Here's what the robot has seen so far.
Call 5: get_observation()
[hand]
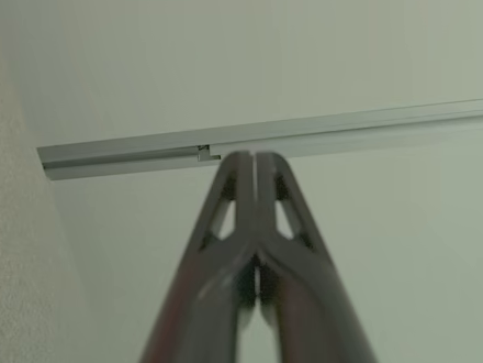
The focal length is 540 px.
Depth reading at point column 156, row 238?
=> ~0.87 m
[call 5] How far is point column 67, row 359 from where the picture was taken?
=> ~0.44 m
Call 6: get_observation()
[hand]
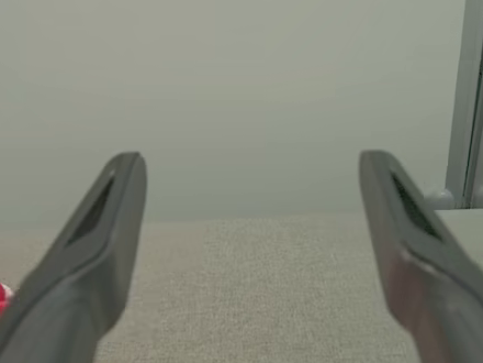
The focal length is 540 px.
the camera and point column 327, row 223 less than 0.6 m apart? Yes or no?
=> yes
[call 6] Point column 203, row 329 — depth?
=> ~0.33 m
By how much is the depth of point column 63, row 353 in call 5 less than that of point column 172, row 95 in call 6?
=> 0.25 m
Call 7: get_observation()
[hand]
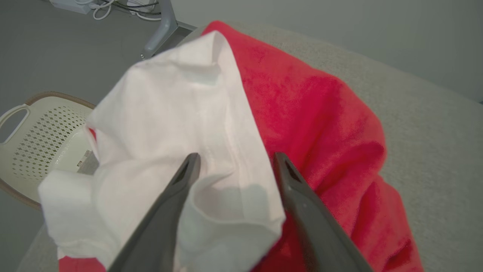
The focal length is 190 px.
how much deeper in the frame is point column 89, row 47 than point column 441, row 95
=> ~0.52 m
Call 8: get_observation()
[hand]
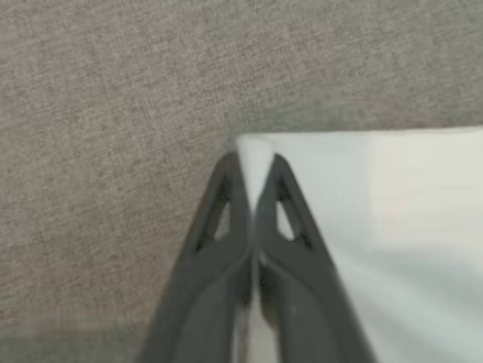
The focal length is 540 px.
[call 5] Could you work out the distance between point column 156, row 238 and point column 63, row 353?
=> ~0.44 m
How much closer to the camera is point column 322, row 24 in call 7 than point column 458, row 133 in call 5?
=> 0.36 m
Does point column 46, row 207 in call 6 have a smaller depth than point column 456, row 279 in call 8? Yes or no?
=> no
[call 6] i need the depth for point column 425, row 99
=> ~0.69 m
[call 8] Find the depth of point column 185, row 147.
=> ~0.16 m
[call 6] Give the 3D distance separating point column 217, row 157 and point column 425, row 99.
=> ~0.29 m
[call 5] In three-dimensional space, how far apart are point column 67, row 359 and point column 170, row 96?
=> ~0.38 m
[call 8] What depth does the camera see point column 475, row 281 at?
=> ~0.15 m
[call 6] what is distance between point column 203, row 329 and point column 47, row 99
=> ~0.47 m
